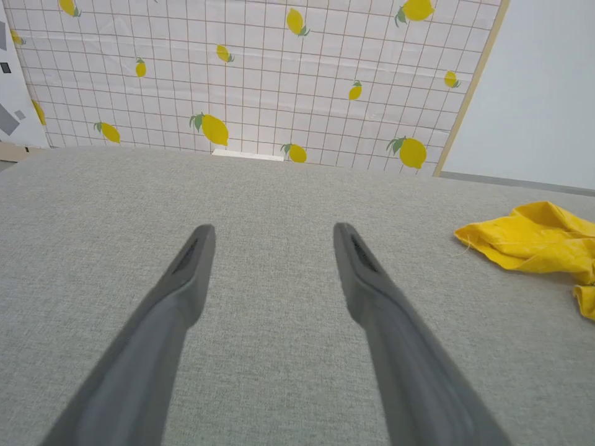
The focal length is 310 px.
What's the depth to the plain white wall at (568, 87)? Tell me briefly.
About 0.963 meters.
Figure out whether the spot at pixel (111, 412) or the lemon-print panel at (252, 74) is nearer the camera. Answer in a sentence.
It looks like the spot at pixel (111, 412) is nearer.
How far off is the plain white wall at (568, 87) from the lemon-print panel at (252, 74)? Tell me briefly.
Estimated: 0.965 meters.
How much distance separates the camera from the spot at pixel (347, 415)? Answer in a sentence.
The depth is 0.163 meters.
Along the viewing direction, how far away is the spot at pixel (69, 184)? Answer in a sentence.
I'd estimate 0.298 meters.
